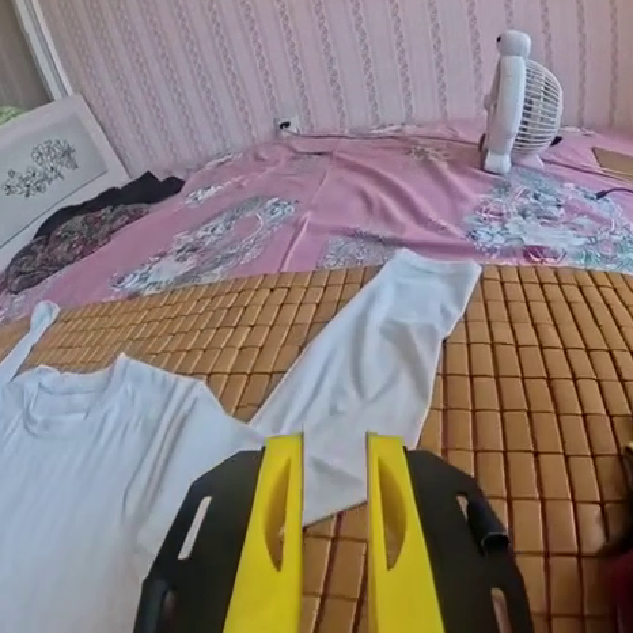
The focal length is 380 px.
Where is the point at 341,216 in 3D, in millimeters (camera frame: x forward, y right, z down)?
(623, 38, -162)

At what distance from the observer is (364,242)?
534mm

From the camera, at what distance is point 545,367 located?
0.965ft

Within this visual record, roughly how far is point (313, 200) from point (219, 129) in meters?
0.941

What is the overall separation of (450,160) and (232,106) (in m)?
0.934

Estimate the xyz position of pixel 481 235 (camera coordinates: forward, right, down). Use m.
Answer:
(0.500, 0.218, -0.119)

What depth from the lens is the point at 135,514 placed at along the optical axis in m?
0.257

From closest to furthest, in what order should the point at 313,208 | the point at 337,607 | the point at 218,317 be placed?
the point at 337,607
the point at 218,317
the point at 313,208

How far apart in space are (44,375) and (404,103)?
1297mm

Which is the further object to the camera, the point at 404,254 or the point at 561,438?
the point at 404,254

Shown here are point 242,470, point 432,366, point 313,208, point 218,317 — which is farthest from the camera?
point 313,208

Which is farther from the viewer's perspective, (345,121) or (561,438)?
(345,121)

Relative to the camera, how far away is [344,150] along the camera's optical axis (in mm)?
999

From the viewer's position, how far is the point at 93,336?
1.704ft

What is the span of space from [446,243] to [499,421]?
0.290 meters

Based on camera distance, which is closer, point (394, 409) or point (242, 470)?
point (242, 470)

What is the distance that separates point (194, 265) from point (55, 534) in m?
0.445

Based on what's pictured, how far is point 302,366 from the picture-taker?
34.3 centimetres

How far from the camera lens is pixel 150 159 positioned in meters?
1.525

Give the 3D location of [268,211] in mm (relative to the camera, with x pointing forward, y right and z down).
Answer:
(727, -90, -200)

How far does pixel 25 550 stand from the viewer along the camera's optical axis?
9.67 inches

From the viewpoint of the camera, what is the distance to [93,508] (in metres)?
0.270

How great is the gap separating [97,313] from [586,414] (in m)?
0.661
